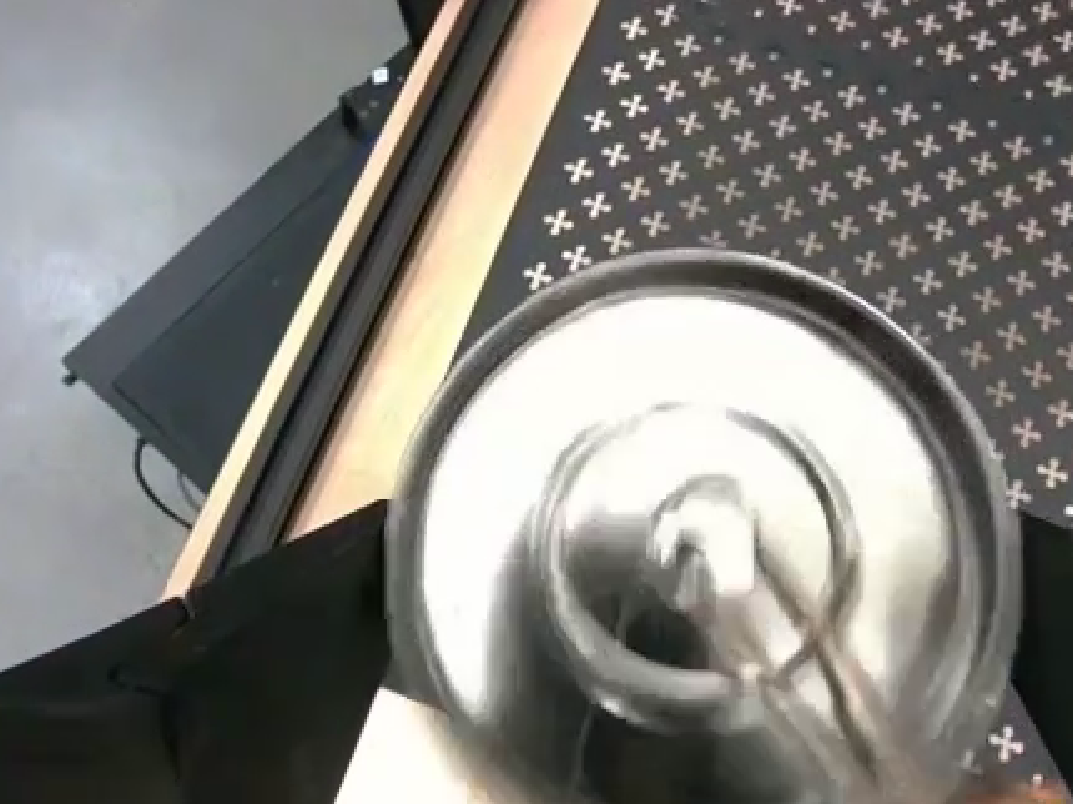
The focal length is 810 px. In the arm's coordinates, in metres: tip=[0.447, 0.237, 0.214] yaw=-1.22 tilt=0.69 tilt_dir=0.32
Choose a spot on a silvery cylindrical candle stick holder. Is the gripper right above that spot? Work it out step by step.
Silvery cylindrical candle stick holder: pixel (697, 528)
Where the gripper would land: (688, 538)
Gap right in the image ≈ 0.000 m
Gap up in the image ≈ 0.000 m
Image right, in the arm's axes = (cos(yaw), sin(yaw)) = (cos(-1.22), sin(-1.22)) = (0.344, -0.939)
Image up, in the arm's axes = (-sin(yaw), cos(yaw)) = (0.939, 0.344)
Move = gap right × image right + gap up × image up = 0.000 × (0.344, -0.939) + 0.000 × (0.939, 0.344) = (0.000, 0.000) m
New position = tip + move = (0.447, 0.237) + (0.000, 0.000) = (0.447, 0.237) m
Length of the move = √(0.000² + 0.000²) = 0.000 m
Lined up (within 0.02 m)? 0.000 < 0.02, so yes
